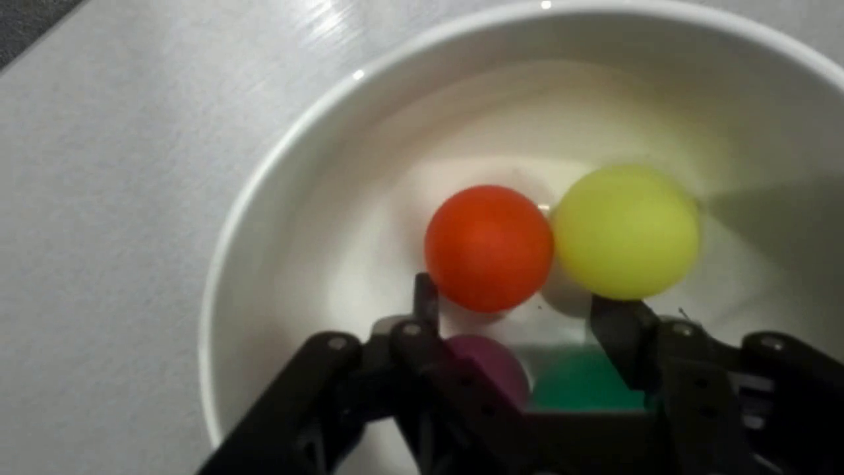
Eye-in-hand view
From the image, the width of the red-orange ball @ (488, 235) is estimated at 40 mm.
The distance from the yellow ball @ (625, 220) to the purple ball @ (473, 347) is 64 mm.
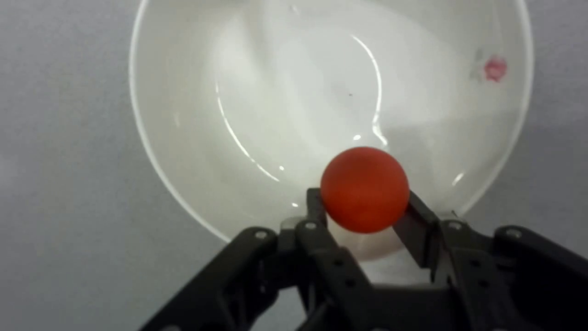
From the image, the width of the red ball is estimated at 38 mm.
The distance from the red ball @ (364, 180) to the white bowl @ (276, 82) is 102 mm.
